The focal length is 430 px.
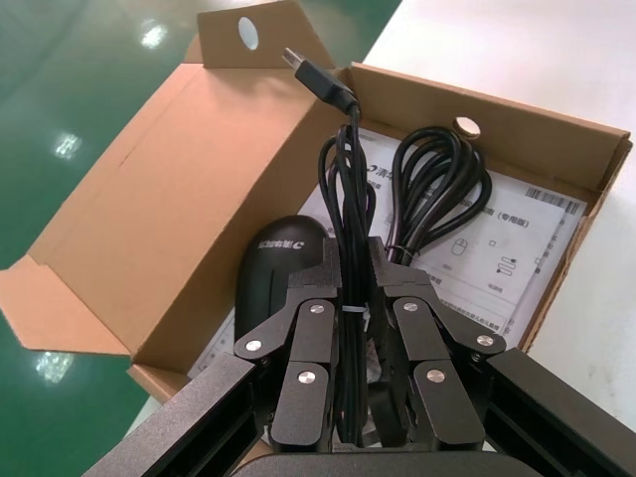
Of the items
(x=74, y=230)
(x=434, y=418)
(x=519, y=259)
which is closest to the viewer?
(x=434, y=418)

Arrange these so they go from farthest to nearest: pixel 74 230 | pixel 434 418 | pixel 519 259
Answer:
pixel 74 230 > pixel 519 259 > pixel 434 418

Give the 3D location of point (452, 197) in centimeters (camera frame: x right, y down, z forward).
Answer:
(7.8, -2.4, 24.8)

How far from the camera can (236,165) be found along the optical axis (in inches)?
11.01

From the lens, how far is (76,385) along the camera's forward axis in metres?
0.300

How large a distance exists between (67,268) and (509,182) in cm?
30.0

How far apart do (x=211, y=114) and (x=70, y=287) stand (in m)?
0.155

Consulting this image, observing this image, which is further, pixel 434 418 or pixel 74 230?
pixel 74 230

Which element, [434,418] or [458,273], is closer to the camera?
[434,418]

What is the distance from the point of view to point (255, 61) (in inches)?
12.49

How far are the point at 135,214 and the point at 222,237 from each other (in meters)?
0.082

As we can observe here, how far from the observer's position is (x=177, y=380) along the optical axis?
251 millimetres

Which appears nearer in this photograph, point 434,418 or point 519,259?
point 434,418

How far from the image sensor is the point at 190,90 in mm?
346

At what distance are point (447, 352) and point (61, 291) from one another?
0.279 metres

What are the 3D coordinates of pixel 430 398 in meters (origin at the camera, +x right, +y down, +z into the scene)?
(0.023, 0.033, 0.087)

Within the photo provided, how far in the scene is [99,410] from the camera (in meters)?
0.284

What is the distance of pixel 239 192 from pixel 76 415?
187 mm

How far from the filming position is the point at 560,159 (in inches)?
9.22

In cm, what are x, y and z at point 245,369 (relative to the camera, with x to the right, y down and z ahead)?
(-1.6, 3.0, 9.9)

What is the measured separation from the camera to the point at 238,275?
27.5cm

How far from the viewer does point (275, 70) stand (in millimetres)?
309

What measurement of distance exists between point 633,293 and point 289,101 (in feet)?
0.741
